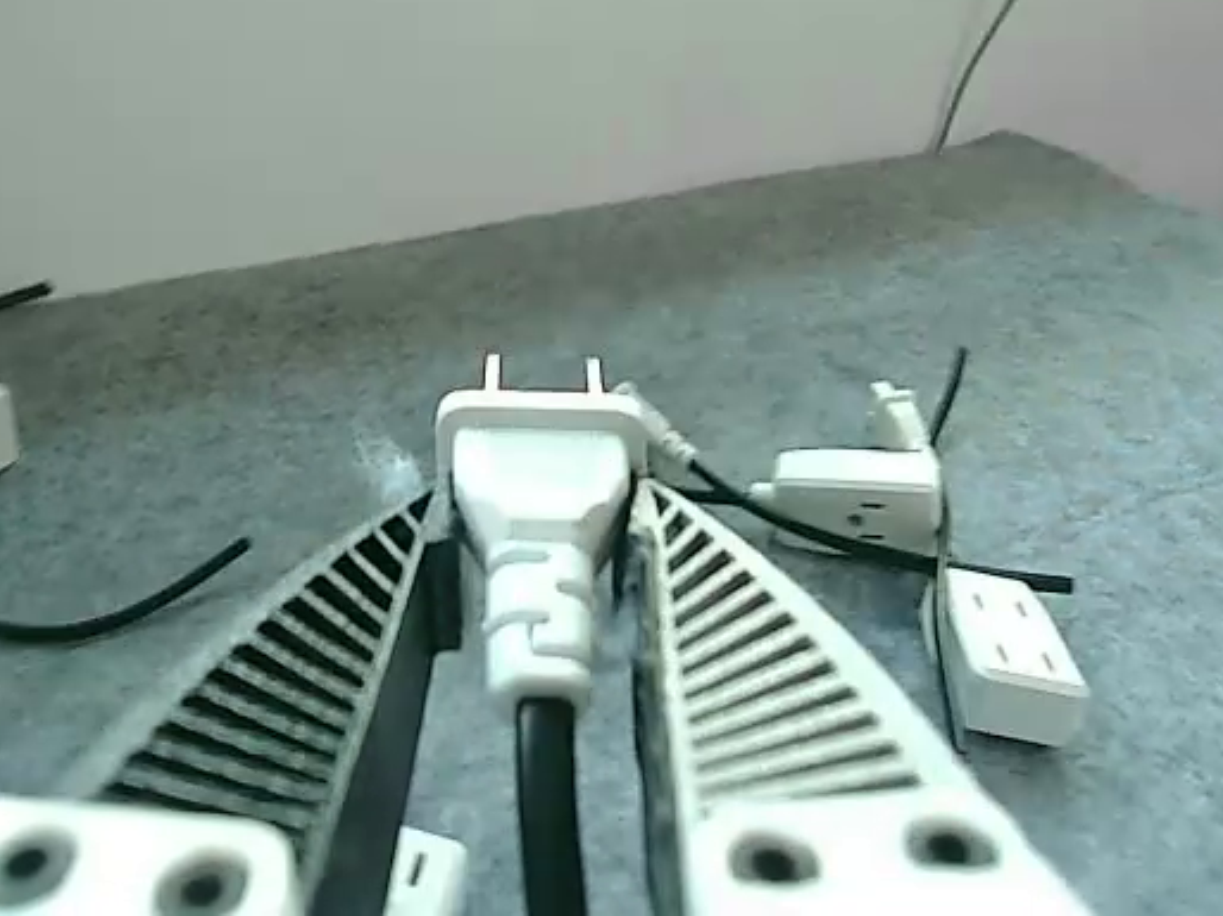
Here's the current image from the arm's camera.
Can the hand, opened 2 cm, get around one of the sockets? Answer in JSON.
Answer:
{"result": false}
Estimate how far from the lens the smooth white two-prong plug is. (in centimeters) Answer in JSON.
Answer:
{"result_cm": 12.1}
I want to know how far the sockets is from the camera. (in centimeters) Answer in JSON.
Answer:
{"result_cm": 28.3}
